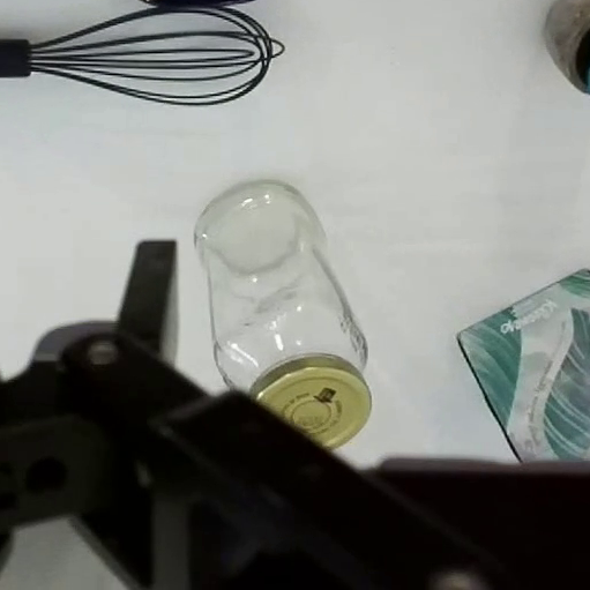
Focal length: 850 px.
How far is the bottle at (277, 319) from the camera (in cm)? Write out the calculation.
Actual size: about 7.9 cm
Edge pixels: (214, 344), (344, 294)
Size in pixels = sqrt((344 - 214)^2 + (344 - 294)^2) = 139 px
Distance = focal length * actual size / size in pixels = 850 * 7.9 / 139 = 48.3 cm
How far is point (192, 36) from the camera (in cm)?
51.3
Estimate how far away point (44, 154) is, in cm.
53.9
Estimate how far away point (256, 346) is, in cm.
45.7
